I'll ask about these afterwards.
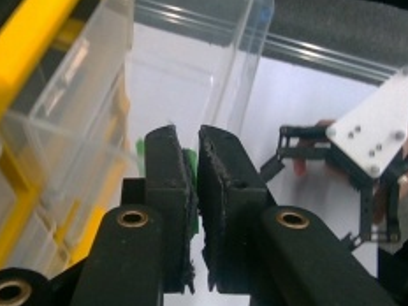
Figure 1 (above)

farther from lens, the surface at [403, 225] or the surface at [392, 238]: The surface at [403, 225]
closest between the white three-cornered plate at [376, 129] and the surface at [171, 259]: The surface at [171, 259]
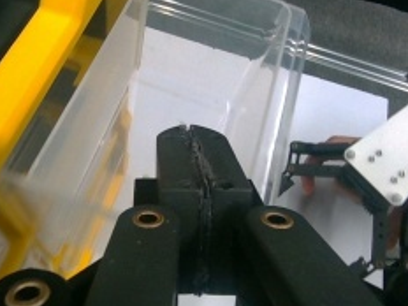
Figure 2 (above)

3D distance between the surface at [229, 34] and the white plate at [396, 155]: 0.187 m
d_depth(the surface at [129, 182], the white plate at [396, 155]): 0.117 m
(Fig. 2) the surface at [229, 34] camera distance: 0.193 m
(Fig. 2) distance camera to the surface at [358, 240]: 0.461 m
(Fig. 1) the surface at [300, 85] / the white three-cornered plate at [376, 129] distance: 0.228 m
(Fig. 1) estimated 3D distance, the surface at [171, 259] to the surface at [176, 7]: 0.174 m
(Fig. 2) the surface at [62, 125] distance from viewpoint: 0.129 m
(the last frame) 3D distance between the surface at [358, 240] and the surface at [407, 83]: 1.109 m
